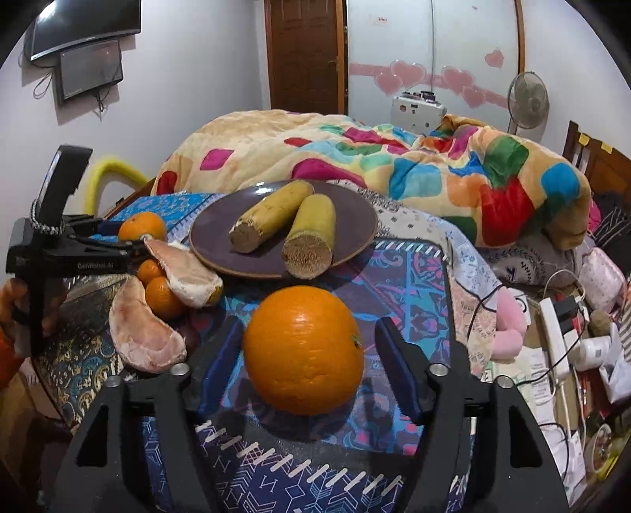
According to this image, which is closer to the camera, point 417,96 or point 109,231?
point 109,231

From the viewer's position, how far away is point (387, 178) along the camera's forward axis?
1.552 feet

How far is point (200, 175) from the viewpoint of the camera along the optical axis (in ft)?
1.90

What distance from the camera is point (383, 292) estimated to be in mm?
188

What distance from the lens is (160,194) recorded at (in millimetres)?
665

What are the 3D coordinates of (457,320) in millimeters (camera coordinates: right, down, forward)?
(117, 45, 161)

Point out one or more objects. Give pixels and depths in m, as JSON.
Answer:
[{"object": "dark purple plate", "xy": [221, 233], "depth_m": 0.249}, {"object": "colourful quilt", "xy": [434, 166], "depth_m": 0.498}]

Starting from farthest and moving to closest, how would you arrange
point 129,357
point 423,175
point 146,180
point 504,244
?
point 146,180, point 423,175, point 504,244, point 129,357

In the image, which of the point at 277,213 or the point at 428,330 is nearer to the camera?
the point at 428,330

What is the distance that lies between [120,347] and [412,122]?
1.76m

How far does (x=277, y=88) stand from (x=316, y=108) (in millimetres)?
529

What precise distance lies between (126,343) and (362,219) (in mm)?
238

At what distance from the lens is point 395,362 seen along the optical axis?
86 millimetres

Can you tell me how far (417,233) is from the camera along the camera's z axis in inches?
9.59

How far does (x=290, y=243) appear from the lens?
0.535ft

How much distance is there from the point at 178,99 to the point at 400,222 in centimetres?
181.8

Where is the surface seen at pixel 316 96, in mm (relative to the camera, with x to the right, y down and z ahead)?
(86, -1780, 2192)

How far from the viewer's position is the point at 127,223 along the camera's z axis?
214mm
